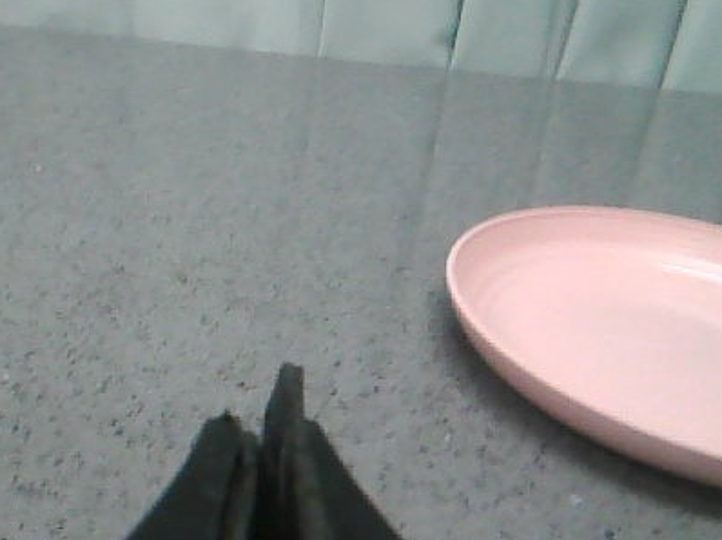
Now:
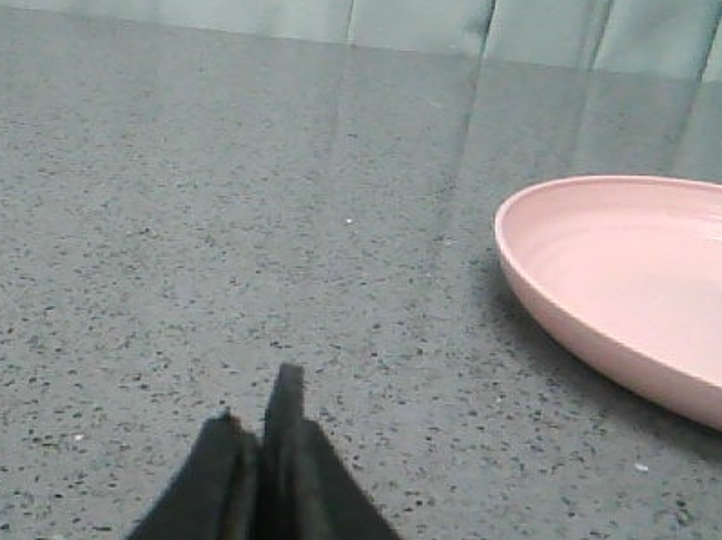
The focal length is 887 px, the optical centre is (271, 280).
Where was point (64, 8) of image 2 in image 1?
[40, 24]
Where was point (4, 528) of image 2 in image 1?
out of view
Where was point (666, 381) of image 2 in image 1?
[598, 419]
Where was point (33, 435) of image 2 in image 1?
[17, 483]
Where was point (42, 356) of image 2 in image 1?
[24, 403]
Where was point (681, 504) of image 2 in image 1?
[609, 535]
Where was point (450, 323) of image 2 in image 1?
[406, 358]
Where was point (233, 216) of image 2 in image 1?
[204, 250]
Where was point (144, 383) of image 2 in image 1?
[119, 428]
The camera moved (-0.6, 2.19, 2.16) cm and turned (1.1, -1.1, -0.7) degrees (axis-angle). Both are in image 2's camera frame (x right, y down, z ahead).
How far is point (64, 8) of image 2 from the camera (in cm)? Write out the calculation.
Match in image 1: (40, 24)
Lens distortion: small
Without the rotation = (40, 24) rotated by (-1.1, 1.1, 0.7) degrees = (62, 41)
Parallax in y = 41 - 8 = 33 px
Pixels from centre = 41 - 280 = -239 px
Depth = (focal length · move down - pixels from centre · move ahead) / parallax = (887 · 2.19 - (-239) · 2.16) / 33 = (1942.53 - (-516.24)) / 33 = 2458.77 / 33 = 74.5 cm
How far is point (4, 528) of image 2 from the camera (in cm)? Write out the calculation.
Match in image 1: out of view, so can't triangulate
Estimated depth ≈ 20.9 cm
